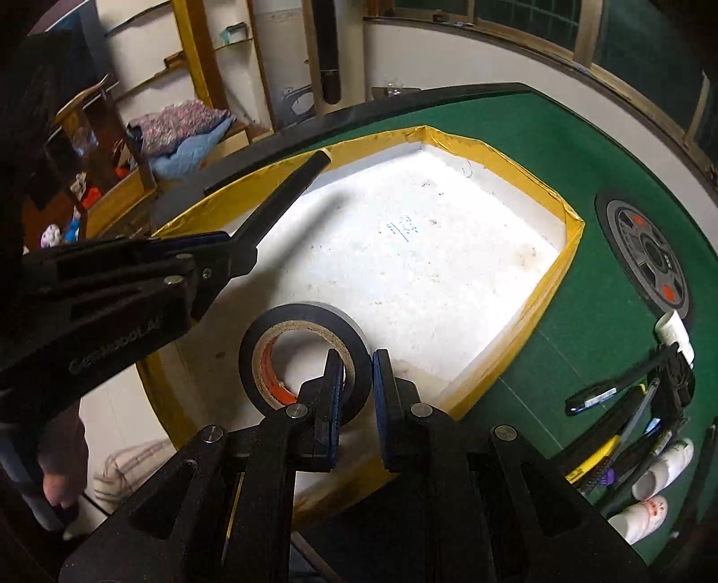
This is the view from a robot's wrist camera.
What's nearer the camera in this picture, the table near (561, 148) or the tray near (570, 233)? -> the tray
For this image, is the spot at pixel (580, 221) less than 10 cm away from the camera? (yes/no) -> no
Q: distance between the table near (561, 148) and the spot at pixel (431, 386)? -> 42.8 cm
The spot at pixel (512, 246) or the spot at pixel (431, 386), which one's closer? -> the spot at pixel (431, 386)
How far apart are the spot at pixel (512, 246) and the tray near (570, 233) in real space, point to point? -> 5.1 cm
